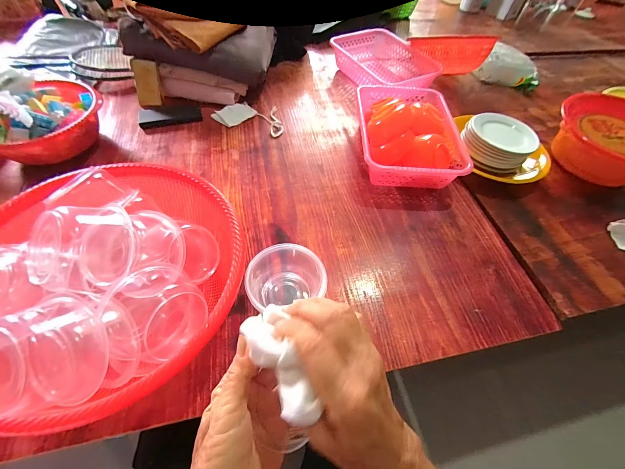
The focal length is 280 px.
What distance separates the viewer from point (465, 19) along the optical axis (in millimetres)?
1339

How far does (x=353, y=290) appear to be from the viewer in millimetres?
479

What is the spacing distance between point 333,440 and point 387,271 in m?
0.348

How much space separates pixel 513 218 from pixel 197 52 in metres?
0.795

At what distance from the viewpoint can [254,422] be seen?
0.771ft

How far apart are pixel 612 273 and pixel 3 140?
120.5 centimetres

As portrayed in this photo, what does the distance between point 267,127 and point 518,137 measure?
0.572 m

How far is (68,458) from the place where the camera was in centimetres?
68.9

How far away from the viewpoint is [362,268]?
506 millimetres

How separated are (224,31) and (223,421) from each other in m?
0.799

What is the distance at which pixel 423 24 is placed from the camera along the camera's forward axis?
3.978ft

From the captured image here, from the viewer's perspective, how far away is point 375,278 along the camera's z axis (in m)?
0.496

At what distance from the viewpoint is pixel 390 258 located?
517 millimetres

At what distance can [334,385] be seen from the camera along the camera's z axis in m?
0.179

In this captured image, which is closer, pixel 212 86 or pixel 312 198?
pixel 312 198

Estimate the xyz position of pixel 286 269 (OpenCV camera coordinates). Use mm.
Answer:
(-46, 60, 493)

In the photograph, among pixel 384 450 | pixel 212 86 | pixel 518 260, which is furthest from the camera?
pixel 212 86

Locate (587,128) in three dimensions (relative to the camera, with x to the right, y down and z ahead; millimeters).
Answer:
(630, -244, 654)

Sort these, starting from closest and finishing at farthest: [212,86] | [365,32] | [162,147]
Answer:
[162,147] < [212,86] < [365,32]

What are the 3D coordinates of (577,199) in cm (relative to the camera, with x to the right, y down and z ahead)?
(57.2, -7.7, 61.6)

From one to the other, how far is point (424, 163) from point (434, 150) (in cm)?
3.0

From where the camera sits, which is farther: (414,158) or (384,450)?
(414,158)

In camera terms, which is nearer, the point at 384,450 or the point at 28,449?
the point at 384,450
